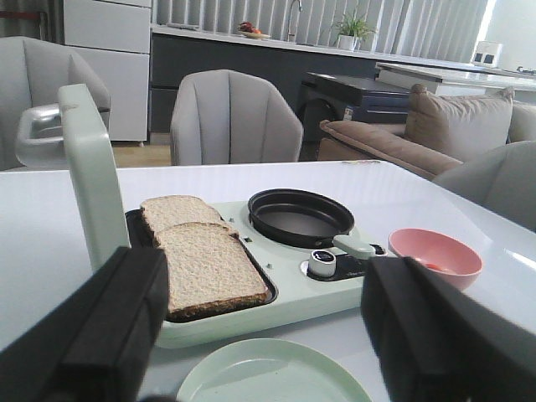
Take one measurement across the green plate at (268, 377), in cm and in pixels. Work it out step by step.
Physical size ≈ 15.6 cm
Edge pixels: (191, 370), (347, 370)
Apparent size = 347 - 191 = 156 px
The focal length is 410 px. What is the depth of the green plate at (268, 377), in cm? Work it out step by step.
Depth = focal length · physical size / apparent size = 410 · 15.6 / 156 = 41.0 cm
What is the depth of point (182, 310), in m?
0.403
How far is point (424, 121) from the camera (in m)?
2.047
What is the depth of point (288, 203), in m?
0.699
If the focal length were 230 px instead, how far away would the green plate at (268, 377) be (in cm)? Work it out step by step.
Depth = focal length · physical size / apparent size = 230 · 15.6 / 156 = 23.0 cm
